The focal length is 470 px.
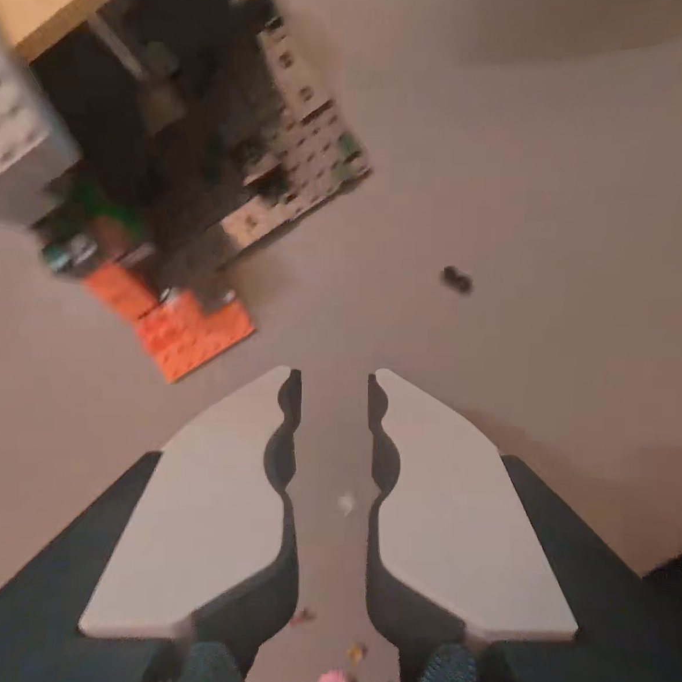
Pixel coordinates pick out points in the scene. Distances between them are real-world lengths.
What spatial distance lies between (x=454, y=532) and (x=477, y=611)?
0.015 m

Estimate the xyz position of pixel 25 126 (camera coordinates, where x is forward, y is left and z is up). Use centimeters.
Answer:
(12.6, 7.9, 5.1)

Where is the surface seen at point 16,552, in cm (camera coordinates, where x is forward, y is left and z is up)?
(22.2, 16.6, -11.0)

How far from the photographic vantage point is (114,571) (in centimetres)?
6.4

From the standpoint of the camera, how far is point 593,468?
0.651ft

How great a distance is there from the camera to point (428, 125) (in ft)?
0.710

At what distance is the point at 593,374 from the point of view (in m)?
0.202

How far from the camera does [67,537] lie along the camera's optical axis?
0.070 m

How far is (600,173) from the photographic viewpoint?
20.8cm

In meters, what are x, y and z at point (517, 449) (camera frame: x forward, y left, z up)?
(0.202, -0.079, -0.051)

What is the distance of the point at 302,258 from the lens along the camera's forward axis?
218mm

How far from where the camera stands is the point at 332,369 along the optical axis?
0.213 meters

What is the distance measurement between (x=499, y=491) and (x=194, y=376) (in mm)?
169

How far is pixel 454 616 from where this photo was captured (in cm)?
5.9
